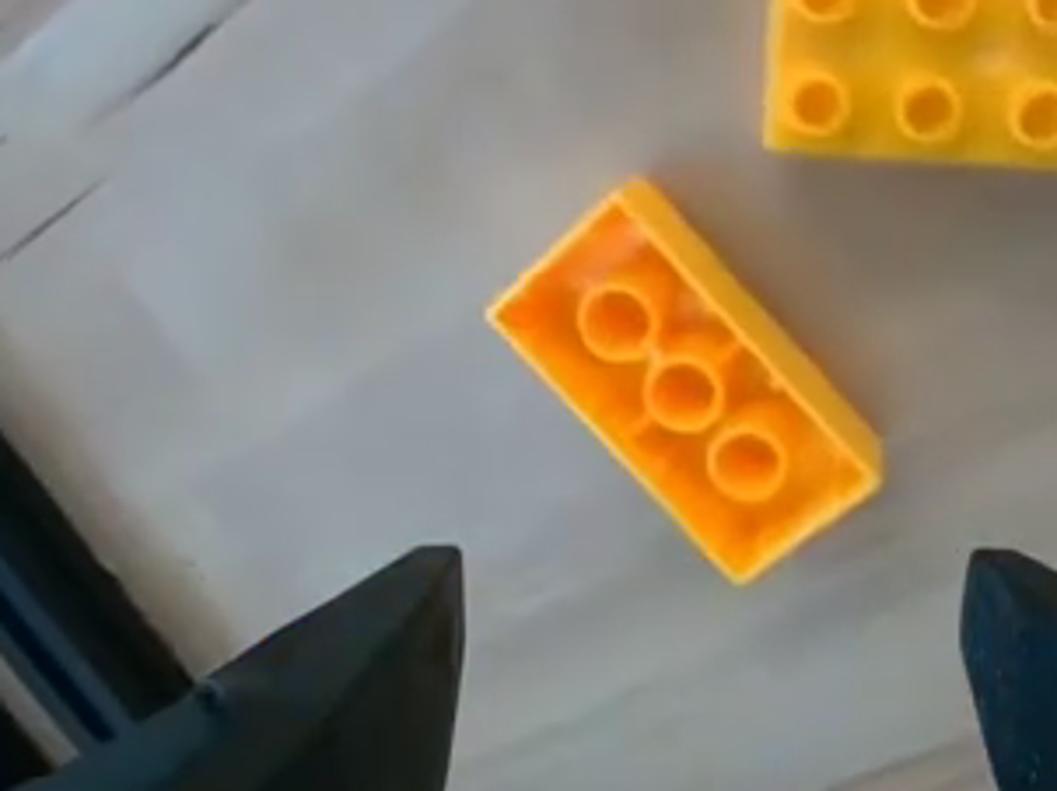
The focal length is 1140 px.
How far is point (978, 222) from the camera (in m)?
0.190
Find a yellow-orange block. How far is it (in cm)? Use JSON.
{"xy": [628, 316], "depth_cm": 19.1}
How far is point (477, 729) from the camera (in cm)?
25.0
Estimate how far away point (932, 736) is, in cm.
22.6
